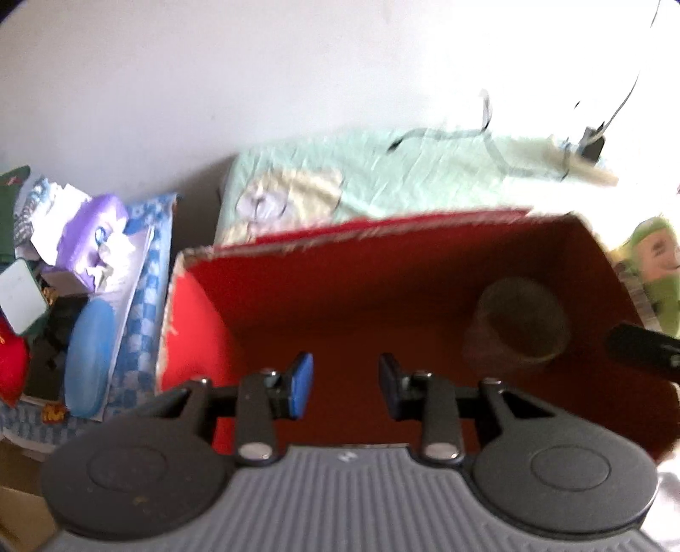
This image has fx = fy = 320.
The red box at pixel (340,271) closer than 50 cm to the lens? yes
depth check: the point at (114,230) vs the point at (364,74), which is farther the point at (364,74)
Given 31 cm, is the point at (586,258) nearer the camera than that? yes
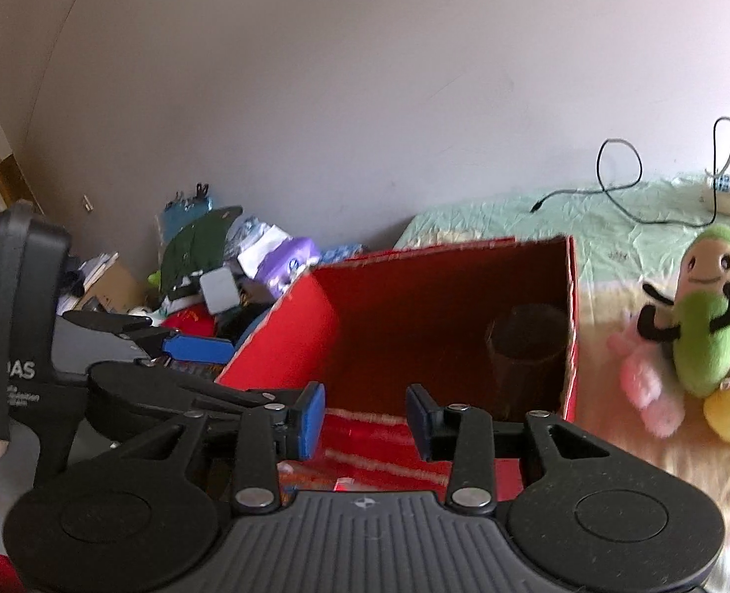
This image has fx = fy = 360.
The open red cardboard box at pixel (417,325) closer than 80 cm to the lens? yes
depth check: the point at (263,246) vs the point at (591,37), which is farther the point at (263,246)
Given 40 cm, is the red cloth at pixel (192,321) nearer the camera than that? no
